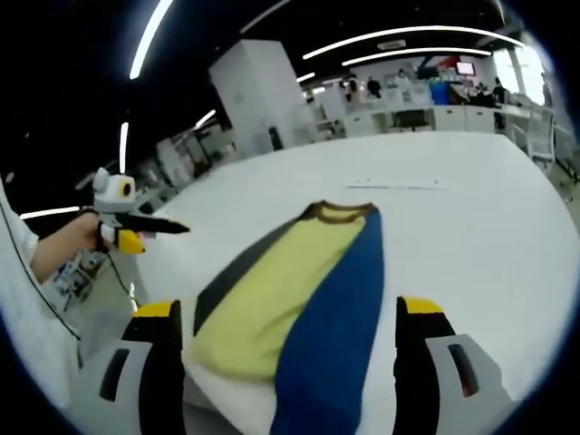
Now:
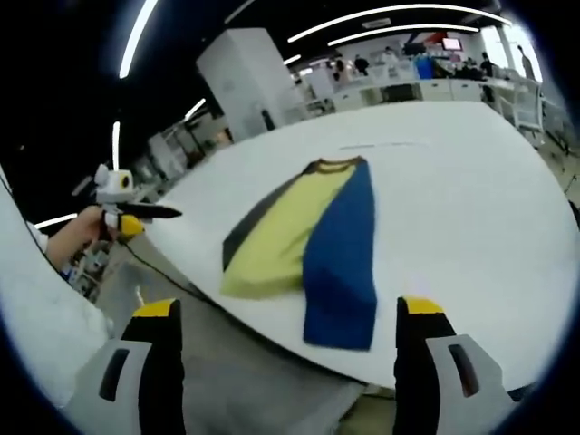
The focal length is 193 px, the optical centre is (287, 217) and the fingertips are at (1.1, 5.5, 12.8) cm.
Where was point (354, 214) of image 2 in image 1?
[358, 288]
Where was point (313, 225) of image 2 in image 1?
[301, 302]
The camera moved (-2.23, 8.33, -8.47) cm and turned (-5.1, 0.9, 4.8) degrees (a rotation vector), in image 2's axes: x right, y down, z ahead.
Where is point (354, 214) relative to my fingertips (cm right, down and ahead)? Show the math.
In image 1: (358, 288)
Lens distortion: too large to triangulate
Depth: about 32.0 cm
Right of the camera: about 11.7 cm
Down from the camera: about -0.5 cm
From the fingertips = (right, down, depth) - fingertips = (11.7, -0.5, 32.0) - (1.1, 5.5, 12.8) = (10.6, -6.0, 19.2) cm
Between the fingers? no
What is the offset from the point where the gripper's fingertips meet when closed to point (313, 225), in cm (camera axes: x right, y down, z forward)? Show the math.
In image 1: (301, 302)
Lens distortion: too large to triangulate
Depth: about 35.9 cm
Right of the camera = (x - centre x) * depth / focal length = (313 - 287) * 35.9 / 193 = 4.8 cm
Down from the camera = (y - centre y) * depth / focal length = (225 - 217) * 35.9 / 193 = 1.5 cm
From the fingertips = (right, down, depth) - fingertips = (4.8, 1.5, 35.9) - (1.1, 5.5, 12.8) = (3.7, -4.0, 23.1) cm
Between the fingers? no
